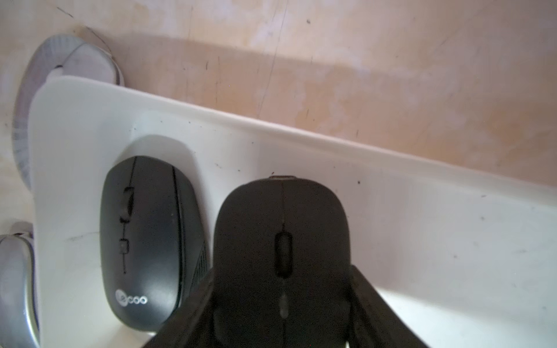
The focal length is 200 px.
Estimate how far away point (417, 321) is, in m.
0.103
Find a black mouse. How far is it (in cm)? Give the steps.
Position in the image: (153, 254)
Endpoints: (100, 246), (204, 239)
Span in pixels = sqrt((204 - 100)^2 + (246 - 239)^2) = 104 px
Physical span: about 5.4 cm
Depth = focal length * physical span / span in pixels = 200 * 5.4 / 104 = 10.4 cm
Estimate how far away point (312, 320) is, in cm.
6.5
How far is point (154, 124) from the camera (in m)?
0.118
